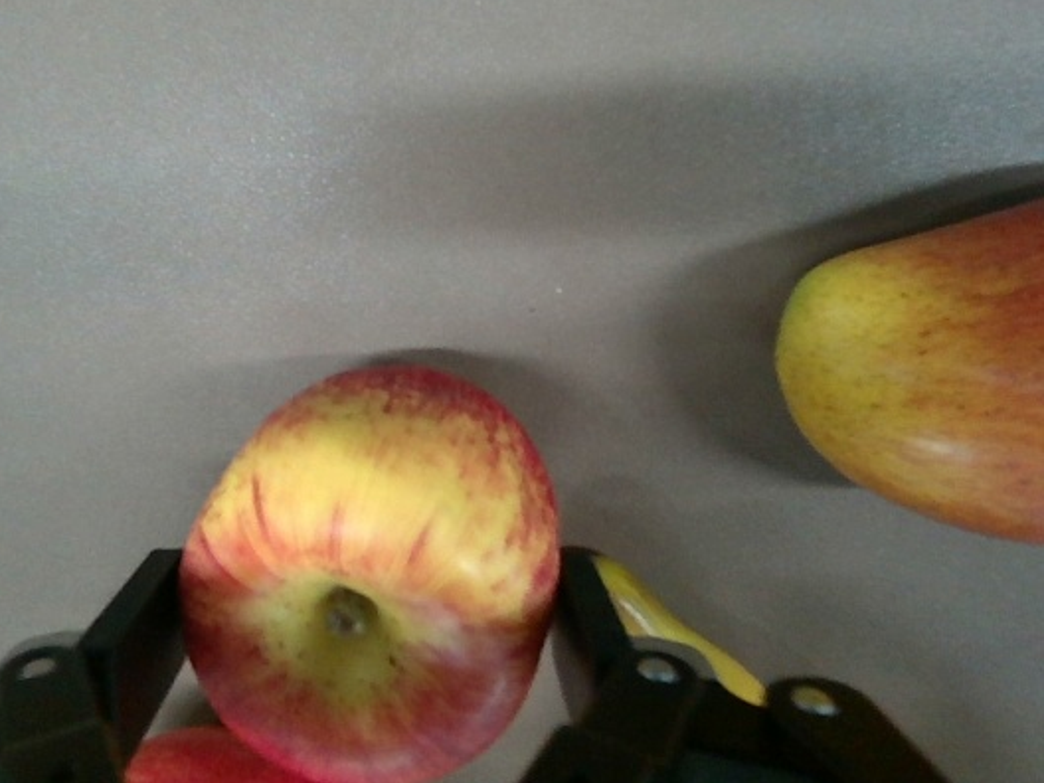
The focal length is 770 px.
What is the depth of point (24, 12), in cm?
17.6
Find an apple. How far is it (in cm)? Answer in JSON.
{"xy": [368, 572], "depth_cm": 12.3}
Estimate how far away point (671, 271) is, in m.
0.170
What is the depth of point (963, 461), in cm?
12.6
